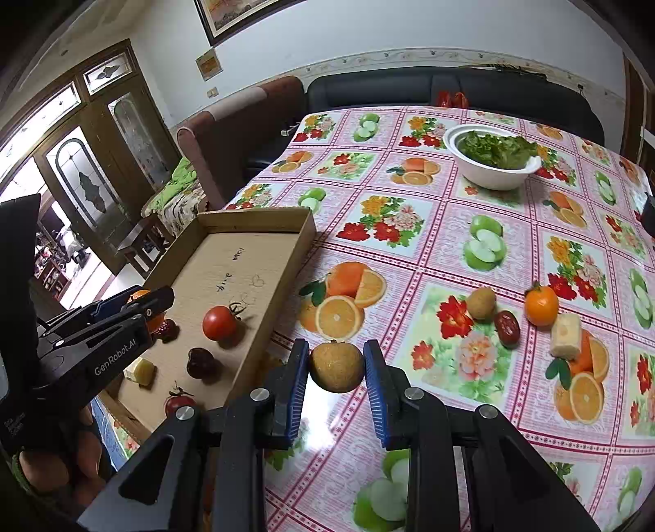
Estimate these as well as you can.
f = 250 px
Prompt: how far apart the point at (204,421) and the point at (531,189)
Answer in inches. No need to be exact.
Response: 17 in

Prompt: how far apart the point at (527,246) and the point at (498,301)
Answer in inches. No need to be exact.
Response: 4 in

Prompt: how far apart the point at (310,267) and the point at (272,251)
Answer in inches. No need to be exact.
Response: 2 in

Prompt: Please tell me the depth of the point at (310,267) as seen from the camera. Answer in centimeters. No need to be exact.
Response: 27 cm

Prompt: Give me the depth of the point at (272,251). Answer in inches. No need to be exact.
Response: 12 in

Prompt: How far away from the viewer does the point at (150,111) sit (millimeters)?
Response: 1920 mm

